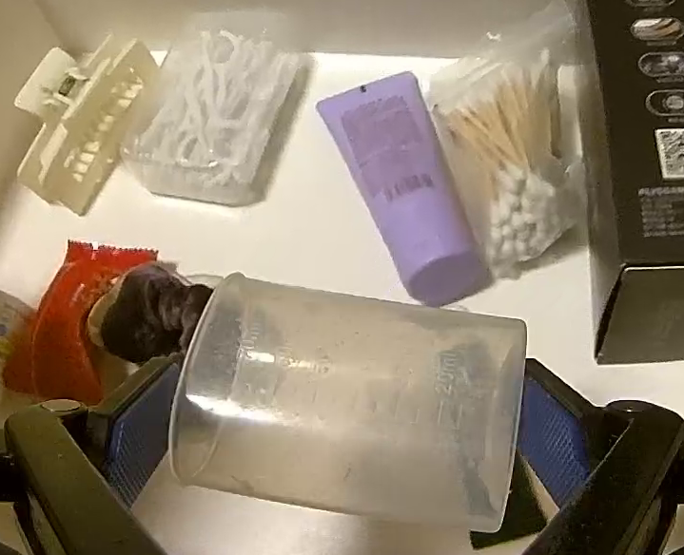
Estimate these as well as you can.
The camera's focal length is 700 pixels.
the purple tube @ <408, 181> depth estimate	25.9 cm
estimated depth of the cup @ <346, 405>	12.7 cm
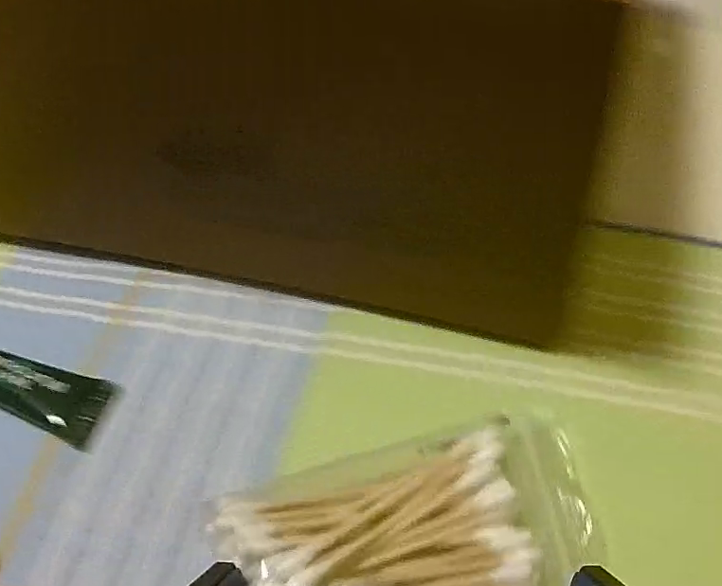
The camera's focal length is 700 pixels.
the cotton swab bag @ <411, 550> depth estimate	13.8 cm
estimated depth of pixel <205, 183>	20.6 cm
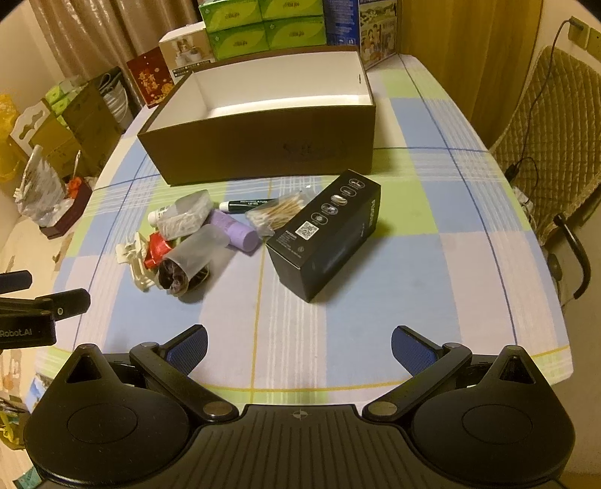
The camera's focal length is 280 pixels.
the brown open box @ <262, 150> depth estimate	36.7 cm
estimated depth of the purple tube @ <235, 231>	33.2 cm
